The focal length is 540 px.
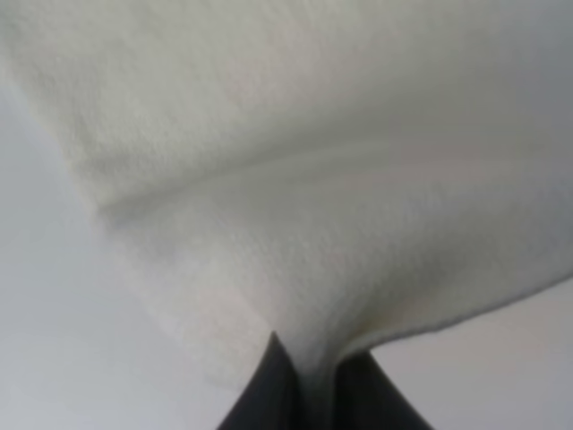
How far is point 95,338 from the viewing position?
234mm

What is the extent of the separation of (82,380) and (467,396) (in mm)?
163

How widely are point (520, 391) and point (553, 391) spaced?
0.53 inches

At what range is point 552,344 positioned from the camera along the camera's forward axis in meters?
0.23

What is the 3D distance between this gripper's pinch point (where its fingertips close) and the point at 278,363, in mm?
23

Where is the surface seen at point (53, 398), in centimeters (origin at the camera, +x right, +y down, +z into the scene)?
(-10.3, 7.8, 23.7)

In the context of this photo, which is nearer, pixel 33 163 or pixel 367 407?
pixel 367 407

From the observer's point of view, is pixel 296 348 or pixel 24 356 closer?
pixel 296 348

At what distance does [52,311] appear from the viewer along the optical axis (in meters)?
0.24

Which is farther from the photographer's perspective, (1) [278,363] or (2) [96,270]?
(2) [96,270]

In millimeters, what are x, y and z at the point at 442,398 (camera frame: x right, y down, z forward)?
(64, 76, 230)

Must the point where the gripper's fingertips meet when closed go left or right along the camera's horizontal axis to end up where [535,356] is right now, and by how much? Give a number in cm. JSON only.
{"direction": "right", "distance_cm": 9.8}

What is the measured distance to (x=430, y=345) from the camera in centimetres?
23.1

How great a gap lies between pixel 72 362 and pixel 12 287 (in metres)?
0.04

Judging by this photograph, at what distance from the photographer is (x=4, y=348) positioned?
23.9cm

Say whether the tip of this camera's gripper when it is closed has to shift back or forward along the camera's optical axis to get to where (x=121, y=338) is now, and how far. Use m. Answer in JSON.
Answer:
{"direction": "forward", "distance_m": 0.109}

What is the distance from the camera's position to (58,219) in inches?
9.01

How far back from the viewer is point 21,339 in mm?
238

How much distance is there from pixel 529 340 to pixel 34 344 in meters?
0.21

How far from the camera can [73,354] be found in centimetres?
23.5

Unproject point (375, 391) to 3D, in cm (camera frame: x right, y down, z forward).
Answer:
(1.4, 2.9, 9.1)

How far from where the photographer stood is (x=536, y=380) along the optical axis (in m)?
0.23

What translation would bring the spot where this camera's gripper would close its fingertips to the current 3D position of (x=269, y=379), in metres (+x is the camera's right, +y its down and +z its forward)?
(-0.007, -0.002, -0.028)

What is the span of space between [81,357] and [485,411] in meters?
0.17
